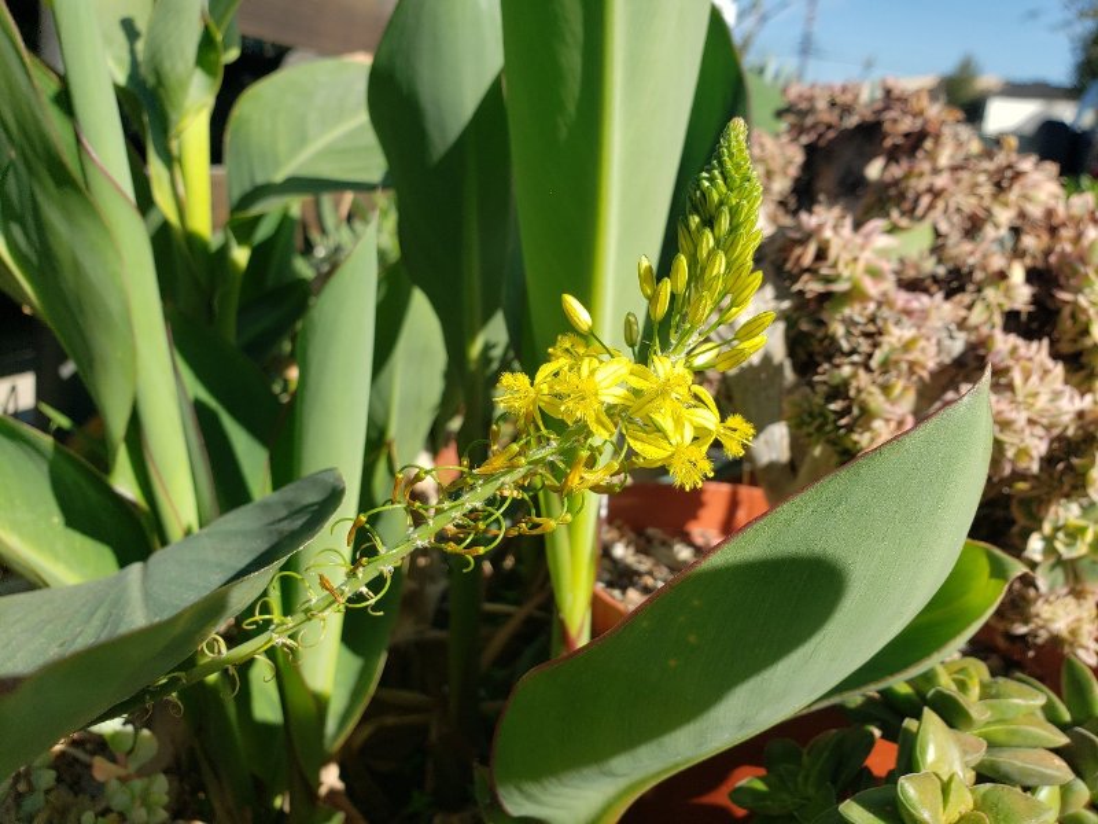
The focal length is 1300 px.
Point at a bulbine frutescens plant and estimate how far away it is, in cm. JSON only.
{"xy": [571, 416], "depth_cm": 34.7}
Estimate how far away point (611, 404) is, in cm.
35.5
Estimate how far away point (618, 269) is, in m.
0.45
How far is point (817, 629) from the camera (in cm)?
35.1
